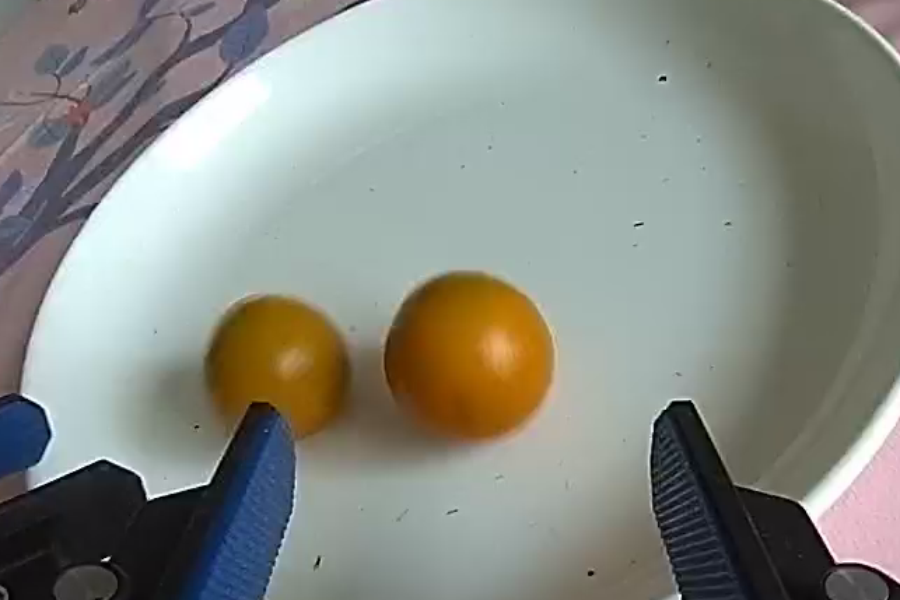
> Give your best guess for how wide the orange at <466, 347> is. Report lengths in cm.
3.6
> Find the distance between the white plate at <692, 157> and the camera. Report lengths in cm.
24.5
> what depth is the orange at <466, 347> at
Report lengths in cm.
17.9
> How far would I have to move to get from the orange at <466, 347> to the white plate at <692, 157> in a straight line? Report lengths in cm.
10.2
